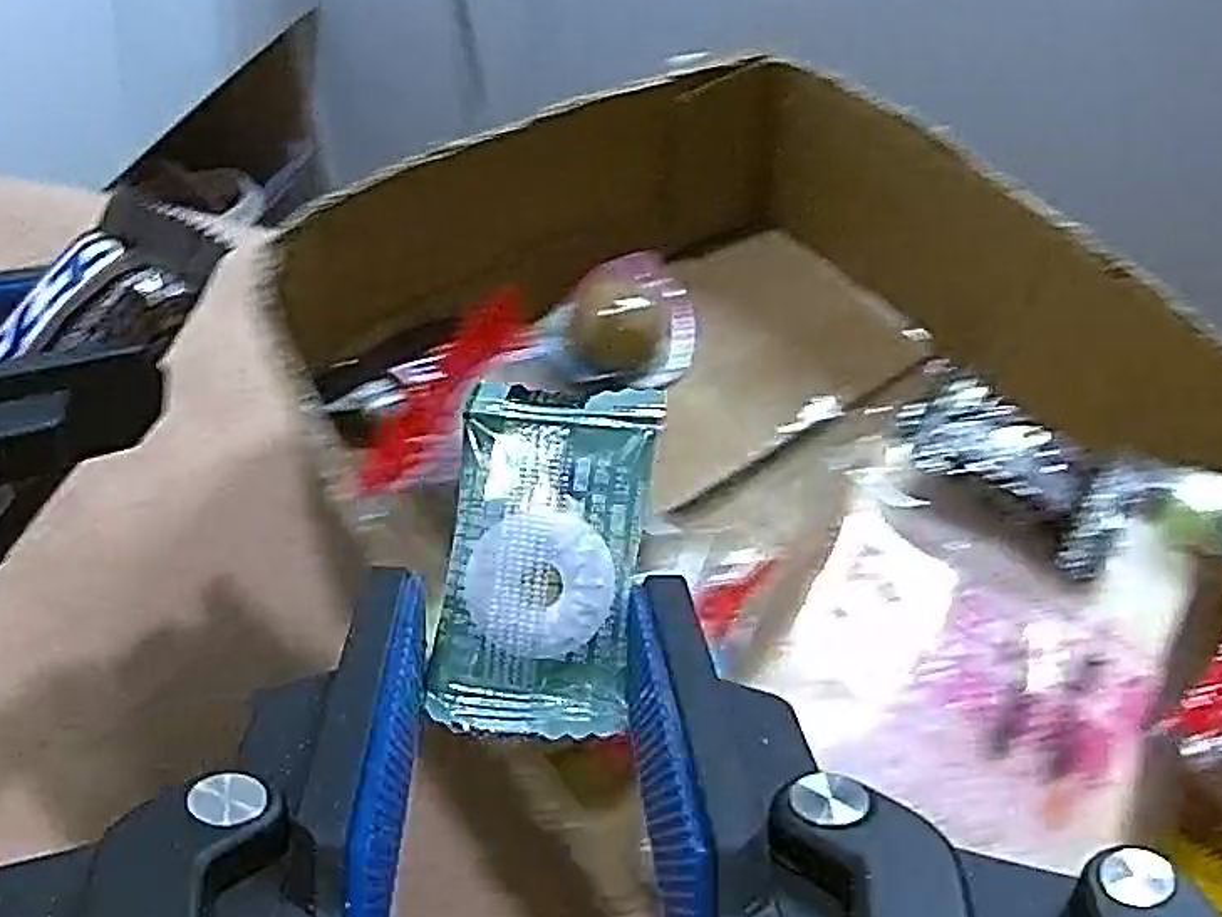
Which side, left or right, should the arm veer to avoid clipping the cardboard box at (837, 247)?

left

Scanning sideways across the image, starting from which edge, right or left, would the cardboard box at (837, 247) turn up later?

left

